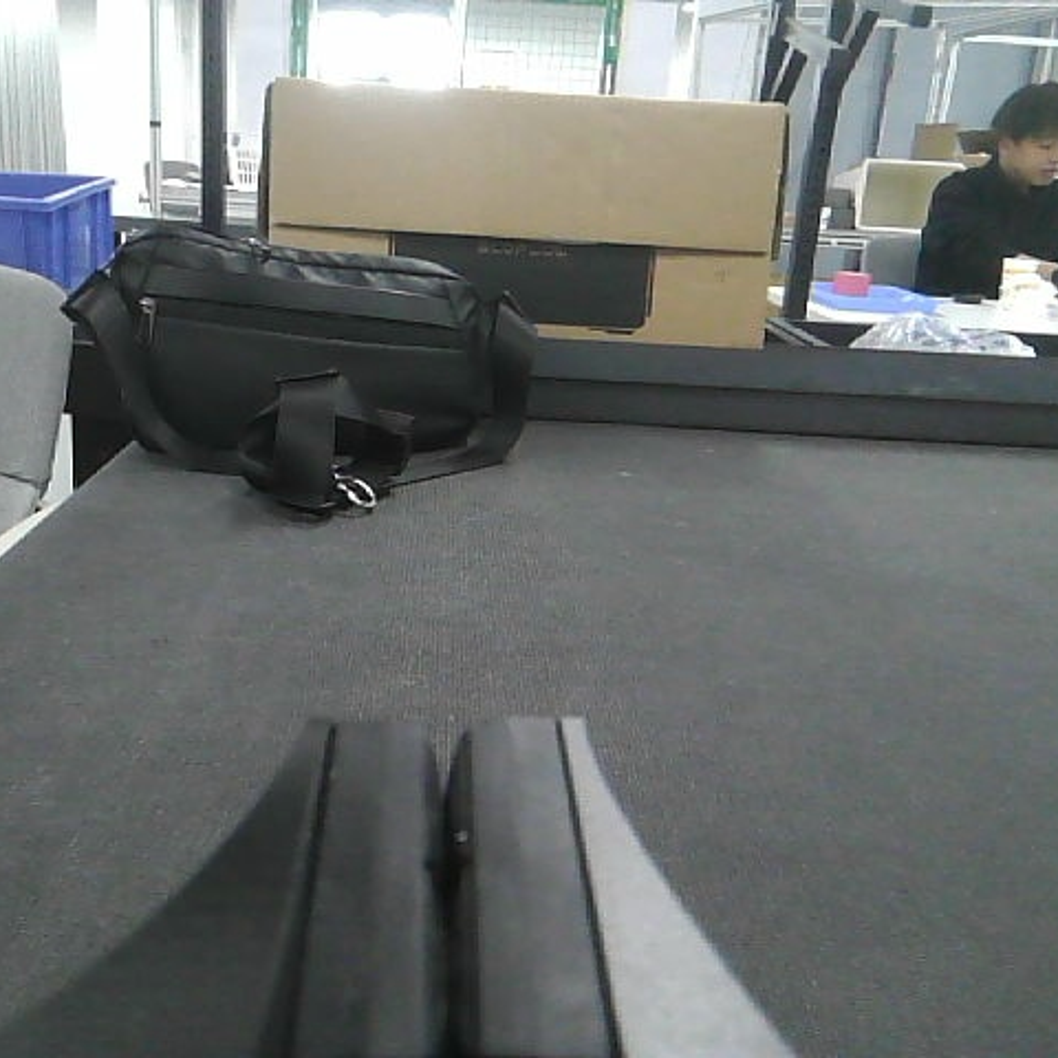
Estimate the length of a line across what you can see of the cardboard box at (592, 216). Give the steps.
True size ≈ 45.0 cm
Edges: (267, 200), (776, 226)
Apparent size = √((776 − 267)² + (226 − 200)²) = 510 px
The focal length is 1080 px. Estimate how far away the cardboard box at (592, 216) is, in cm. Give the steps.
Depth = focal length × true size ÷ apparent size = 1080 × 45.0 ÷ 510 = 95.3 cm
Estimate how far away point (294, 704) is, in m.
0.477
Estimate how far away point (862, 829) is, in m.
0.404
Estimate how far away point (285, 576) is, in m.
0.614
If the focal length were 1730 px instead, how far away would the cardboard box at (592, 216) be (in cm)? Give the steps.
Depth = focal length × true size ÷ apparent size = 1730 × 45.0 ÷ 510 = 152.6 cm
